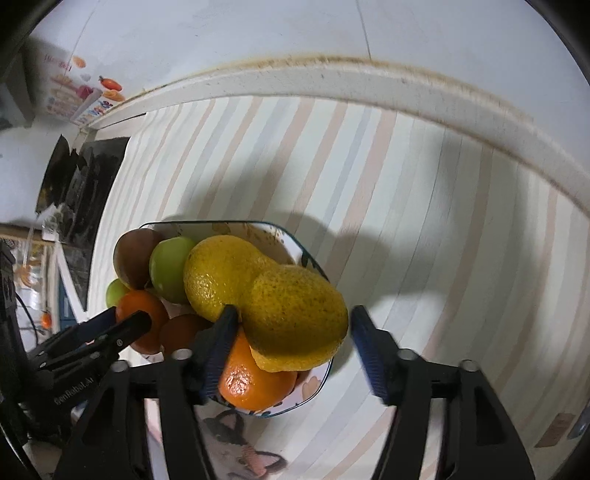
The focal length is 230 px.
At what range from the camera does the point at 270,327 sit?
3.64 inches

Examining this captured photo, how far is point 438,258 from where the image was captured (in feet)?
0.47

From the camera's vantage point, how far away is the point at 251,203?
203 mm

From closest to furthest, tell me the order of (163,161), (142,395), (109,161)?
(142,395), (163,161), (109,161)

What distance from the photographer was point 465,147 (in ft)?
0.45

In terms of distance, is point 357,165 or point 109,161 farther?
point 109,161

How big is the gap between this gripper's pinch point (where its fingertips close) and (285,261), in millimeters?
45

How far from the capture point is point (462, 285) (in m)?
0.13

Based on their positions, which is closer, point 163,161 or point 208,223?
point 208,223

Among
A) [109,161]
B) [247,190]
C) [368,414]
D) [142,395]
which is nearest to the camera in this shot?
[142,395]

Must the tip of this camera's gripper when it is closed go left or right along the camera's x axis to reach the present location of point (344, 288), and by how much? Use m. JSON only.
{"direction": "right", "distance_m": 0.037}

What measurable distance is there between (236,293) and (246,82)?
0.22 m

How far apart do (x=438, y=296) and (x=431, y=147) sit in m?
0.12

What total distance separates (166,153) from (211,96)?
102 mm

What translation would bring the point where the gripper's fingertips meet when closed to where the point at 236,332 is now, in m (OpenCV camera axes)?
(-0.028, 0.001, -0.031)

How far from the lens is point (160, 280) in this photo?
161 millimetres

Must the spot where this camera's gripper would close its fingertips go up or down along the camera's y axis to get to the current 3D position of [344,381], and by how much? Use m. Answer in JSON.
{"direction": "down", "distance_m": 0.067}

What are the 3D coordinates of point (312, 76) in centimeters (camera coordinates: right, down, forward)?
(1.7, -15.8, 16.2)

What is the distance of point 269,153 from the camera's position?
20.3cm

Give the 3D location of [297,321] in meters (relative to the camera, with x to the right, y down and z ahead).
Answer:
(0.002, 0.029, 0.090)

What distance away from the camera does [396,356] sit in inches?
2.70

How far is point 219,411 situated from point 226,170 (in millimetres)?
260

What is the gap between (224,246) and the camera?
13.7 cm

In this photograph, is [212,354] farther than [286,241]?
No

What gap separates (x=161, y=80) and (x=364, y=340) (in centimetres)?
39.9

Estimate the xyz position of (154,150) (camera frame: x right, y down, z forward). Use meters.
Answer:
(-0.219, -0.158, 0.285)

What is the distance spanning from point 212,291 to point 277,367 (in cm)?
6.0
